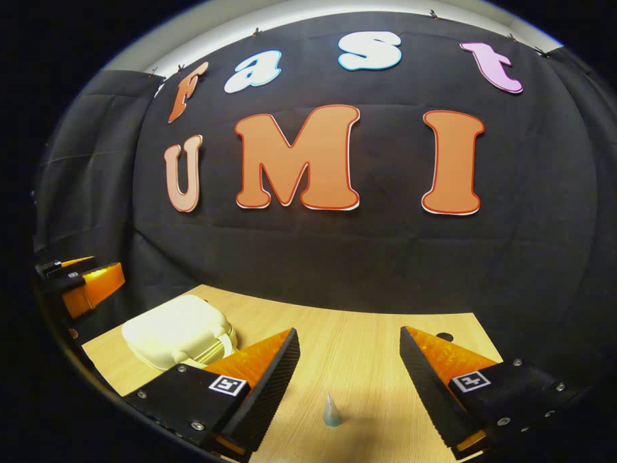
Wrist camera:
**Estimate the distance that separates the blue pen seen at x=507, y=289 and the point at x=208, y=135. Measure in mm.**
Can't see any blue pen.

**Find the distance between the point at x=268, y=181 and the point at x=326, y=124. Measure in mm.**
Roughly 237 mm.

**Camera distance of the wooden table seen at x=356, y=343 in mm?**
Roughly 488 mm.

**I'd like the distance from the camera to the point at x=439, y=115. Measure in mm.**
Roughly 394 mm.

